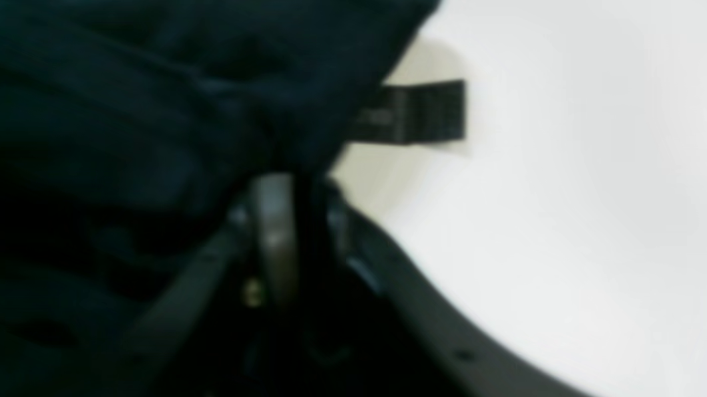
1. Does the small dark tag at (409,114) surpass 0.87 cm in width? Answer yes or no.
yes
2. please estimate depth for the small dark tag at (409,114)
12.2 cm
